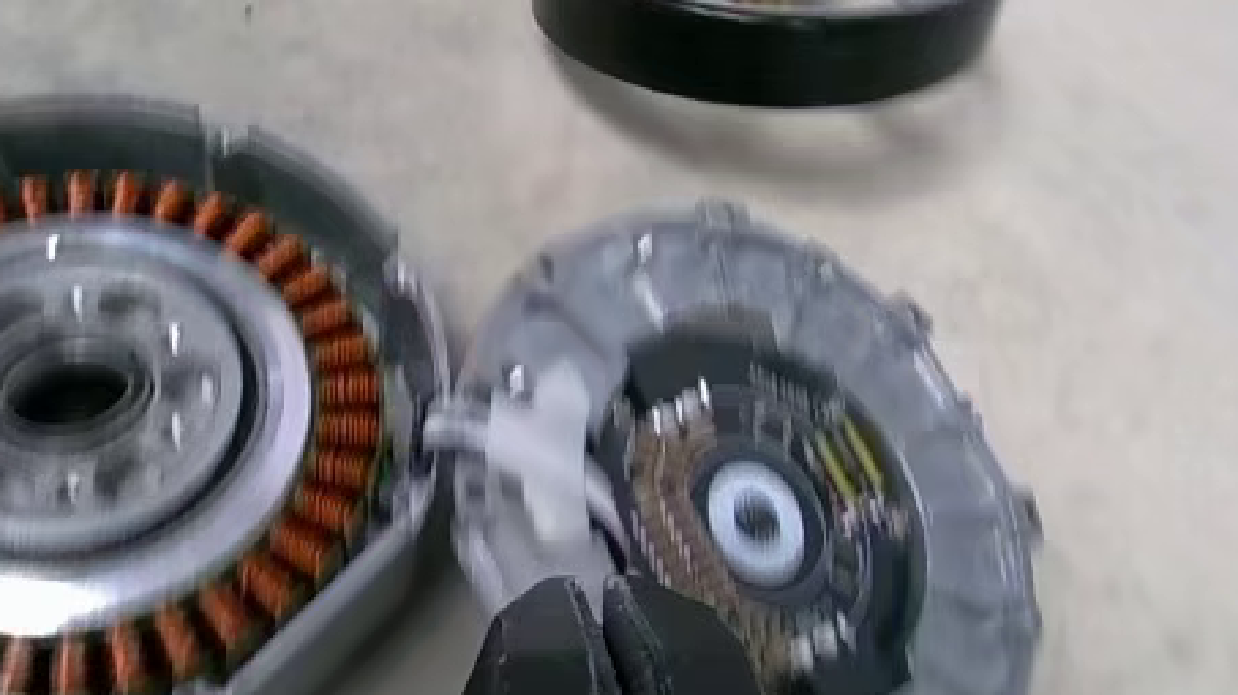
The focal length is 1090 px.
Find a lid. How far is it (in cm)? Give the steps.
Pixel: (778, 521)
Edges: (484, 327), (1034, 644)
Apparent size = √((1034 − 484)² + (644 − 327)²) = 635 px
Real size ≈ 8.1 cm
Depth = focal length × real size ÷ apparent size = 1090 × 8.1 ÷ 635 = 13.9 cm
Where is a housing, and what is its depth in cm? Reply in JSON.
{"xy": [42, 418], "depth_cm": 13.1}
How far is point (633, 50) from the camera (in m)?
0.171
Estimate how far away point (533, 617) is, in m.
0.082
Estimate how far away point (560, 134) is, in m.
0.185
